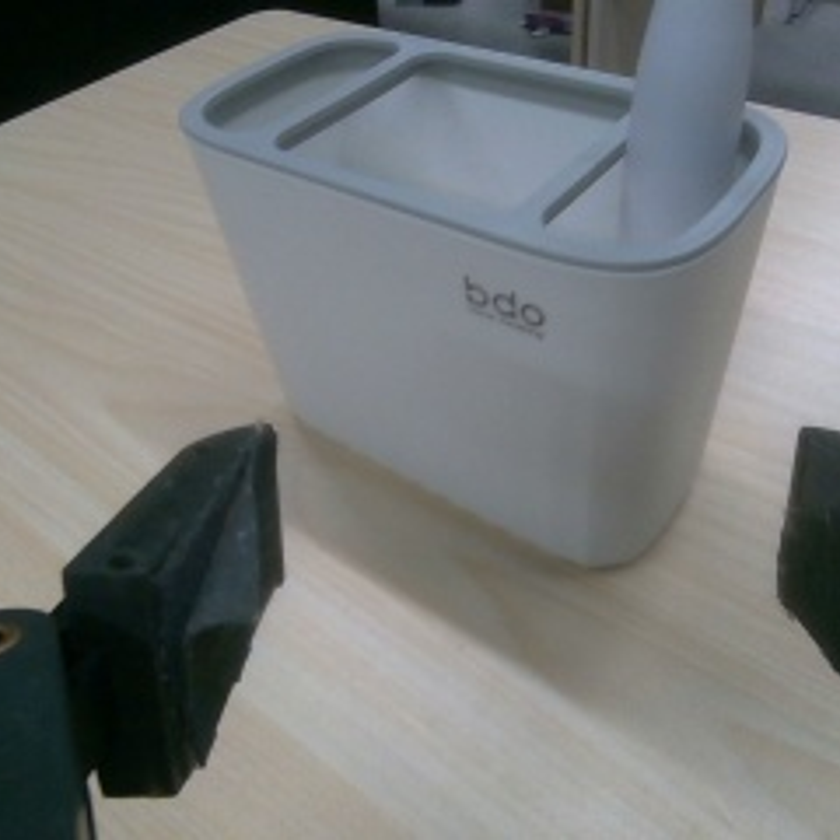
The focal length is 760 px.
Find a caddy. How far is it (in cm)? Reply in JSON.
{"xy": [491, 334], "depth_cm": 17.3}
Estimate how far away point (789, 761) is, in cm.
18.7
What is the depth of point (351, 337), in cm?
21.2
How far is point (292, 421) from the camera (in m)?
0.279
